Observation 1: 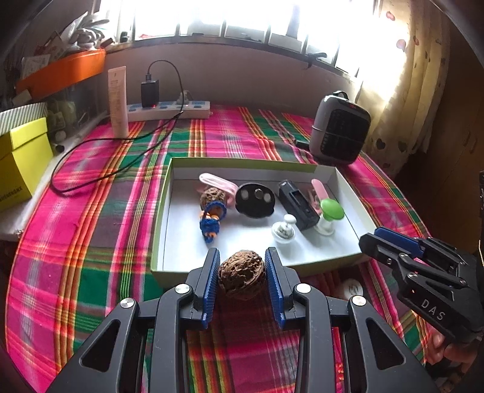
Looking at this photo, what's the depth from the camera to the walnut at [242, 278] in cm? 9.6 centimeters
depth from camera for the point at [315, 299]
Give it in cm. 6.9 centimeters
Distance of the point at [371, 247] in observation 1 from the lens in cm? 13.1 centimeters
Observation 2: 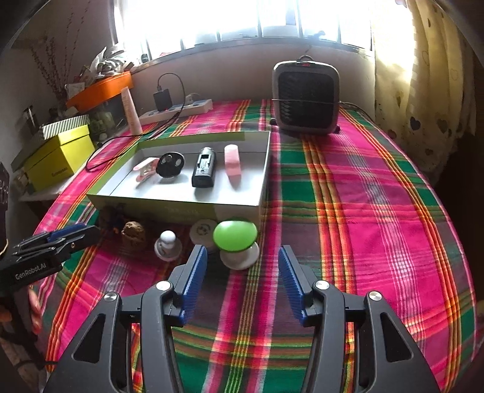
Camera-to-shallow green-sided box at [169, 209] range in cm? 17.2 centimeters
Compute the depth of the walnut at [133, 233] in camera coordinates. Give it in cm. 15.8 centimeters
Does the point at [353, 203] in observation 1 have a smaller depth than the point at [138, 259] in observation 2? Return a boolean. false
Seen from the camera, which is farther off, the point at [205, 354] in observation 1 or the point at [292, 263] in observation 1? the point at [292, 263] in observation 1
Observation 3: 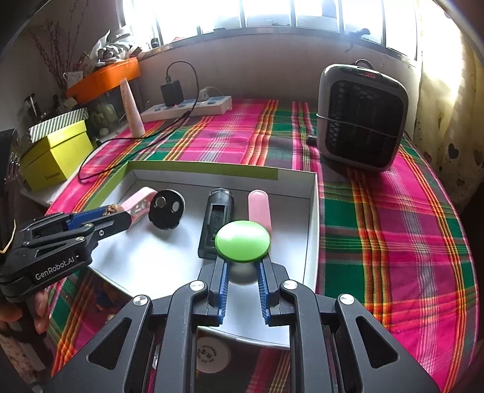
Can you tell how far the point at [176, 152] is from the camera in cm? 28.5 centimeters
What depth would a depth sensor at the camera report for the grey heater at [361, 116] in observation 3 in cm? 16.3 centimeters
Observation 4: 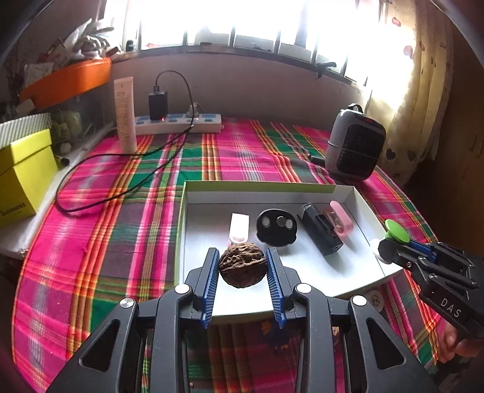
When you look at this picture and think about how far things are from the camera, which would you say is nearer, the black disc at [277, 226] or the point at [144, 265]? the point at [144, 265]
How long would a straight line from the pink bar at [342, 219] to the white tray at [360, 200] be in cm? 5.9 centimeters
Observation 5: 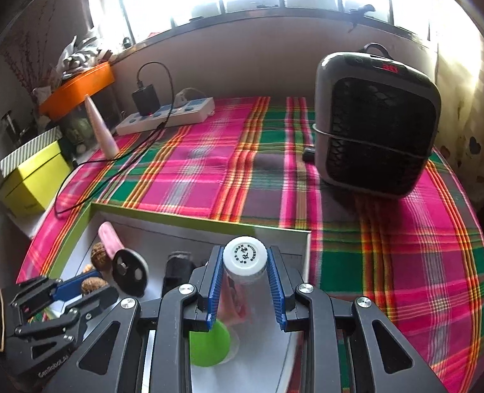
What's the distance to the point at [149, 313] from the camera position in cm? 6.4 centimeters
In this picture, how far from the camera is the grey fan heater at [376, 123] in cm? 11.8 centimeters
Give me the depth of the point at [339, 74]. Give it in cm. 11.1 centimeters
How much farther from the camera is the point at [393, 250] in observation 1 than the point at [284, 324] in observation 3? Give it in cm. 4.4 centimeters
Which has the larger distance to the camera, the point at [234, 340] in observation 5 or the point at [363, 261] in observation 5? the point at [363, 261] in observation 5
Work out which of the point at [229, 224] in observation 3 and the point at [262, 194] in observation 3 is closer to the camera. the point at [229, 224] in observation 3
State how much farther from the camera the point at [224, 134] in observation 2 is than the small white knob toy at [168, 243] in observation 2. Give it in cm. 11.9 centimeters
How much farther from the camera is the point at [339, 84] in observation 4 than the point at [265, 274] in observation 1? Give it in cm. 40.1 centimeters
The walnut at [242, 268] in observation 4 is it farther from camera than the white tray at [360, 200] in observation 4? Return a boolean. false
